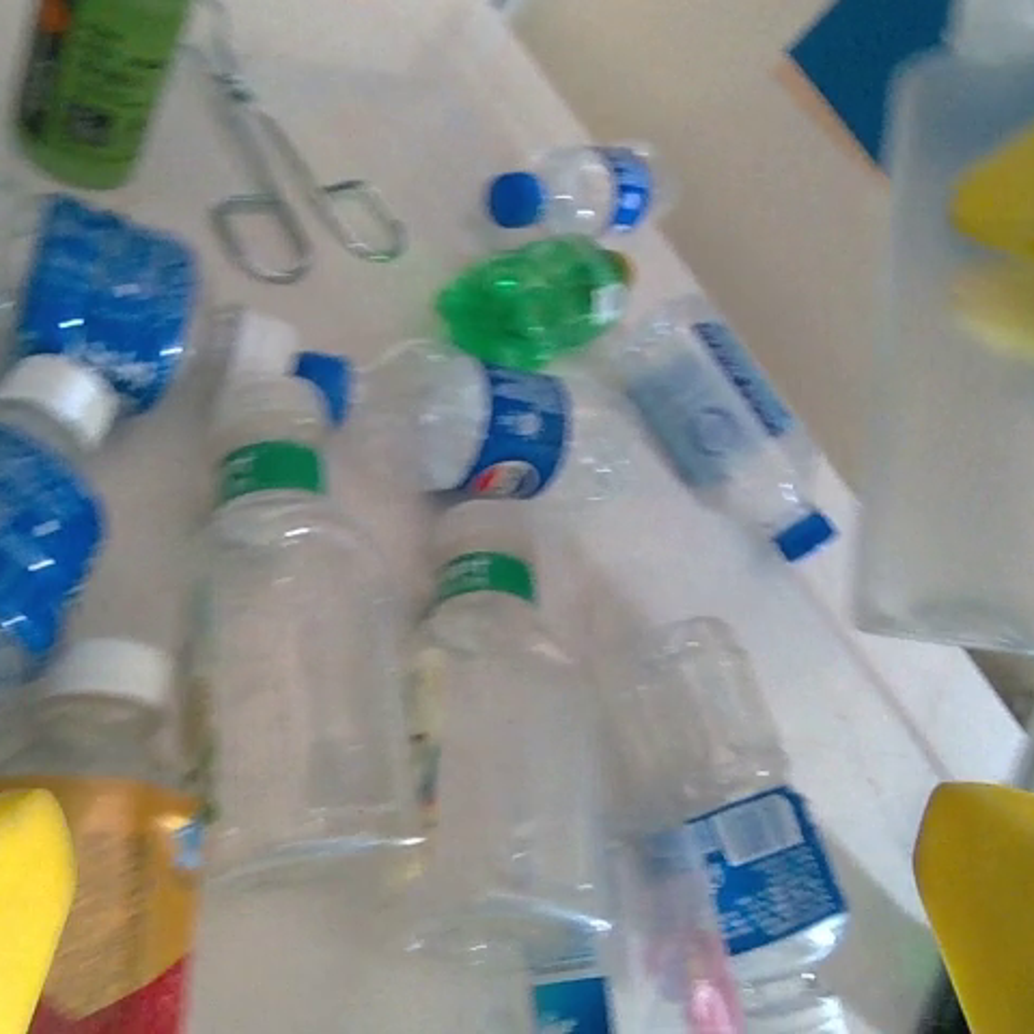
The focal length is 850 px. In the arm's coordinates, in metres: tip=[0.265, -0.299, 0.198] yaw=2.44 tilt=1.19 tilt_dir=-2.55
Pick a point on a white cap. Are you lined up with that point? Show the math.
White cap: pixel (57, 386)
Where the gripper would land if it went straight down: (158, 987)
Error right in the picture ≈ -0.061 m
Error up in the picture ≈ 0.149 m
Picture right, in the arm's axes = (cos(yaw), sin(yaw)) = (cos(2.44), sin(2.44)) = (-0.764, 0.645)
Picture up, in the arm's axes = (-sin(yaw), cos(yaw)) = (-0.645, -0.764)
Move = error right × picture right + error up × picture up = -0.061 × (-0.764, 0.645) + 0.149 × (-0.645, -0.764) = (-0.050, -0.153) m
New position = tip + move = (0.265, -0.299) + (-0.050, -0.153) = (0.215, -0.452) m
Distance to move = √((-0.050)² + (-0.153)²) = 0.161 m
Lined up (within 0.02 m)? 0.161 ≥ 0.02, so no
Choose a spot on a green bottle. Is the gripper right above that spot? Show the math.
Green bottle: pixel (526, 306)
Where the gripper would land if it went straight down: (158, 987)
Error right in the picture ≈ 0.102 m
Error up in the picture ≈ 0.281 m
Picture right, in the arm's axes = (cos(yaw), sin(yaw)) = (cos(2.44), sin(2.44)) = (-0.764, 0.645)
Picture up, in the arm's axes = (-sin(yaw), cos(yaw)) = (-0.645, -0.764)
Move = error right × picture right + error up × picture up = 0.102 × (-0.764, 0.645) + 0.281 × (-0.645, -0.764) = (-0.259, -0.149) m
New position = tip + move = (0.265, -0.299) + (-0.259, -0.149) = (0.006, -0.448) m
Distance to move = √((-0.259)² + (-0.149)²) = 0.299 m
Lined up (within 0.02 m)? 0.299 ≥ 0.02, so no
